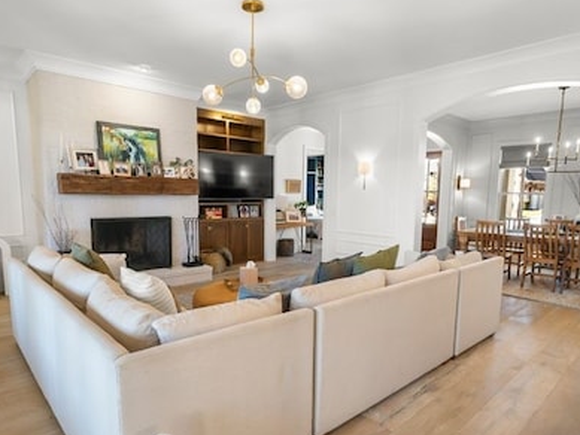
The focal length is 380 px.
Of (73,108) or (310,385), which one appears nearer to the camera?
(310,385)

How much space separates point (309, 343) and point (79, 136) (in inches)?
168

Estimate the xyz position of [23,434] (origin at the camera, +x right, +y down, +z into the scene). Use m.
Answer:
(-1.46, 1.19, 2.03)

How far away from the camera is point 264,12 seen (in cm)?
326

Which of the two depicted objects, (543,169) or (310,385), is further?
(543,169)

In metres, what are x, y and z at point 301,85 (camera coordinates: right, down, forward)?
(0.10, -1.03, 3.04)

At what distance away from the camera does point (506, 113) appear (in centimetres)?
726

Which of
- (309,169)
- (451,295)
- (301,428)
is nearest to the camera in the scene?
(301,428)

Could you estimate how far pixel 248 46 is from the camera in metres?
4.05

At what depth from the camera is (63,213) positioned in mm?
4715

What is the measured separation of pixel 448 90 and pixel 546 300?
2.87 metres

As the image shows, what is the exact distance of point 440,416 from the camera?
221 centimetres

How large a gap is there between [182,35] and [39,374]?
3.12 m

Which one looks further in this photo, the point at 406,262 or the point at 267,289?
the point at 406,262

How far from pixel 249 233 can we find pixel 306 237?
2274 millimetres

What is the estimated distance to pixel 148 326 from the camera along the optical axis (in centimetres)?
152

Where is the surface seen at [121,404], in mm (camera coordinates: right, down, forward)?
(-575, 642, 1272)

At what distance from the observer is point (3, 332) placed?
3.45 meters

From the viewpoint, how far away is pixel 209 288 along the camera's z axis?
10.7 feet

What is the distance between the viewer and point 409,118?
506 cm

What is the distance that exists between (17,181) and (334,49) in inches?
167

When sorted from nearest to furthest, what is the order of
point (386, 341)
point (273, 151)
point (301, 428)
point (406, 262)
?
point (301, 428)
point (386, 341)
point (406, 262)
point (273, 151)

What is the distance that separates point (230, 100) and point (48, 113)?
2.76 metres
